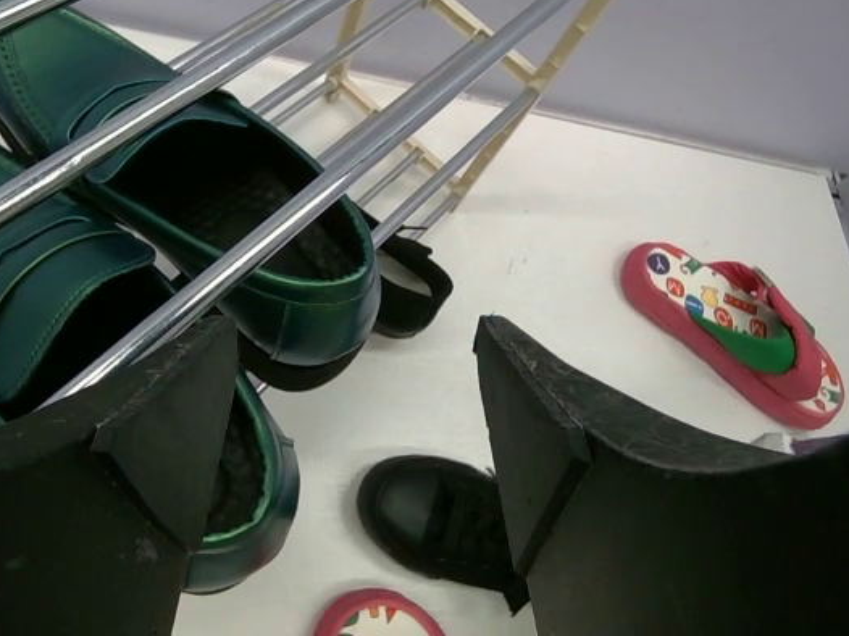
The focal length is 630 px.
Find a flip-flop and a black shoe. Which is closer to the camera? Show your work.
Flip-flop: pixel (722, 309), depth ≈ 64.1 cm
Black shoe: pixel (428, 507), depth ≈ 47.7 cm
Depths: 47.7 < 64.1
Answer: black shoe
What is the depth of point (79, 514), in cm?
7.5
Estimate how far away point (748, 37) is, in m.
0.636
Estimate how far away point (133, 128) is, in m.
0.201
